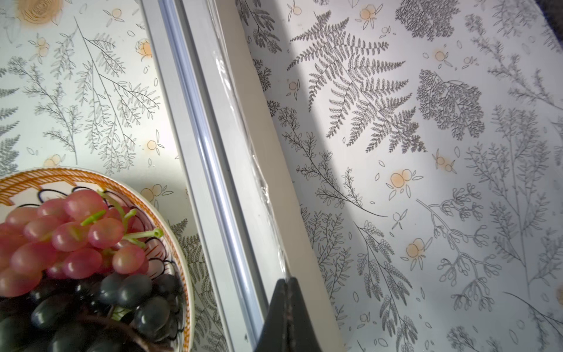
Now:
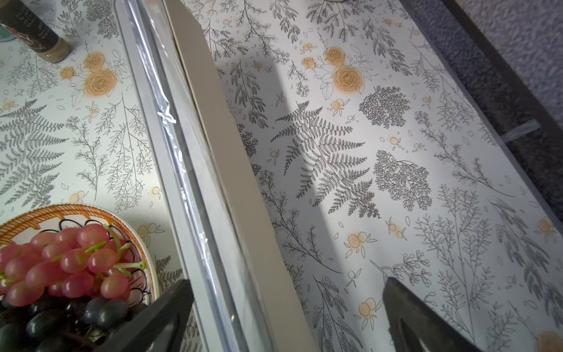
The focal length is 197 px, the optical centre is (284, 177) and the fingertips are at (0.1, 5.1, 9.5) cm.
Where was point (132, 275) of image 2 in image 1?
[147, 244]
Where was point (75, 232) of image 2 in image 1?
[61, 203]
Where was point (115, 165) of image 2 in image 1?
[91, 118]
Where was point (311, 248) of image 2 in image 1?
[350, 193]
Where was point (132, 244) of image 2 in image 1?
[139, 210]
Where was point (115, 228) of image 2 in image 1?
[112, 194]
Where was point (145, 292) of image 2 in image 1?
[166, 261]
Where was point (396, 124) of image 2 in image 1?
[442, 34]
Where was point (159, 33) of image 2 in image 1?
out of view
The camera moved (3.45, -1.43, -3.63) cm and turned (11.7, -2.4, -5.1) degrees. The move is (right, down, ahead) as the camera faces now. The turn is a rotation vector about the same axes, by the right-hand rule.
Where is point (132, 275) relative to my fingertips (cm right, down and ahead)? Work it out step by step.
In image 1: (147, 244)
Lens distortion: small
With the camera's turn undone = (147, 244) rotated by (-11.7, 2.4, 5.1) degrees = (140, 277)
Disparity in x = 140 − 132 = 8 px, too small to triangulate
Estimated depth ≈ 16.9 cm
Right of the camera ≈ -13.0 cm
Down from the camera ≈ 7.8 cm
Offset = (right, down, depth) − fingertips = (-13.0, 7.8, 16.9) − (0.1, 5.1, 9.5) = (-13.1, 2.7, 7.4) cm
If I closed now, would that point be between the fingertips? no
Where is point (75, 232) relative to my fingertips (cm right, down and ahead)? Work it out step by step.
In image 1: (61, 203)
Lens distortion: small
With the camera's turn undone = (61, 203) rotated by (-11.7, 2.4, 5.1) degrees = (68, 223)
Disparity in y = 223 − 232 = -9 px, too small to triangulate
Estimated depth ≈ 17.9 cm
Right of the camera ≈ -19.1 cm
Down from the camera ≈ 4.7 cm
Offset = (right, down, depth) − fingertips = (-19.1, 4.7, 17.9) − (0.1, 5.1, 9.5) = (-19.2, -0.4, 8.4) cm
If I closed now, would that point be between the fingertips? no
